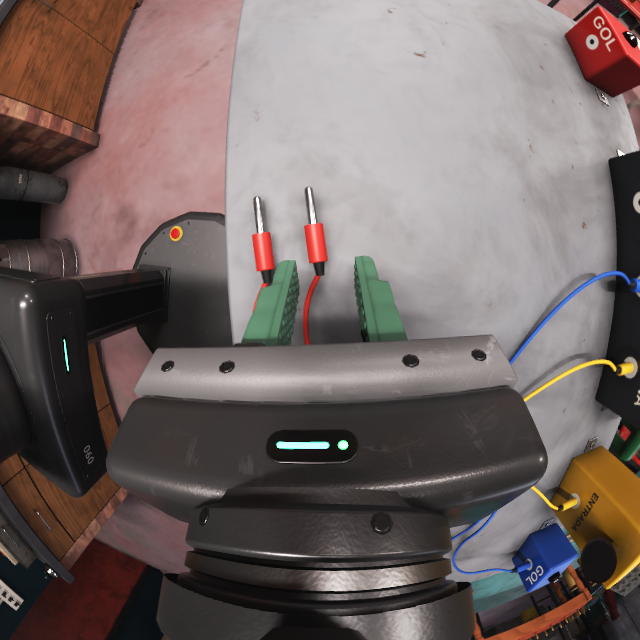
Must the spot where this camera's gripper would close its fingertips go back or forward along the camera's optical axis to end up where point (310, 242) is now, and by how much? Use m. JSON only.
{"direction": "forward", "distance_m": 0.032}

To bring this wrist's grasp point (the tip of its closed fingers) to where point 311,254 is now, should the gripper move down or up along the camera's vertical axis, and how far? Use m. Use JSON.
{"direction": "up", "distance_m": 0.019}

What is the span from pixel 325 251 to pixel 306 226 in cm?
2.3

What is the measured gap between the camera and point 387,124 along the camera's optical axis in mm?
182

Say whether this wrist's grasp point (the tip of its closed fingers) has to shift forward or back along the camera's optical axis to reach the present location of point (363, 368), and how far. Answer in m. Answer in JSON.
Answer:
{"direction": "back", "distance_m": 0.091}

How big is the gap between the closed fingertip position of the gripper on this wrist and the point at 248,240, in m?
0.08

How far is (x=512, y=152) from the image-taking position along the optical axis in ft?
0.58

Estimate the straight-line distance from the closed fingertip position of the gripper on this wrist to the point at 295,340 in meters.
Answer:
0.08

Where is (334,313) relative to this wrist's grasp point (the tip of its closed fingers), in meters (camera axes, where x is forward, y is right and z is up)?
(0.055, 0.008, -0.023)

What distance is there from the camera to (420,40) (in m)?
0.16

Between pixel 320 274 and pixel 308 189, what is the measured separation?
6.4cm

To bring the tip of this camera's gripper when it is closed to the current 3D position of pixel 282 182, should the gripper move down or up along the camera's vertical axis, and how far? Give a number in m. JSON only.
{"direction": "up", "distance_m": 0.079}

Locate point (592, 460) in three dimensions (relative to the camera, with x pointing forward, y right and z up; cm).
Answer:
(21.6, 37.7, -19.4)

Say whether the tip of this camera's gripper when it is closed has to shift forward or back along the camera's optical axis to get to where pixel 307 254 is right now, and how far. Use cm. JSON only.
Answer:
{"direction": "forward", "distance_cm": 4.7}

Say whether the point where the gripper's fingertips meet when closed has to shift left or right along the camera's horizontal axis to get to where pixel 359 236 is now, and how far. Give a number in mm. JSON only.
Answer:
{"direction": "right", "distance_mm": 26}

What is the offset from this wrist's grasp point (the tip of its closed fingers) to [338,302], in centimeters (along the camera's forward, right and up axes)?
(5.3, 1.1, -1.4)

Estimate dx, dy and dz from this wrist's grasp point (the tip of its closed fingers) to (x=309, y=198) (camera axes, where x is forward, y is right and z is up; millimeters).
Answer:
(28, -11, 61)

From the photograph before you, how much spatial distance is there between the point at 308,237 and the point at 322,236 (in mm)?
10

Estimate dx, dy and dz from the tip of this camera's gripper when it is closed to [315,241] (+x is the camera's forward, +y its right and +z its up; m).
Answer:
(0.031, -0.007, 0.028)

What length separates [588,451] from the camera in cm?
23.6
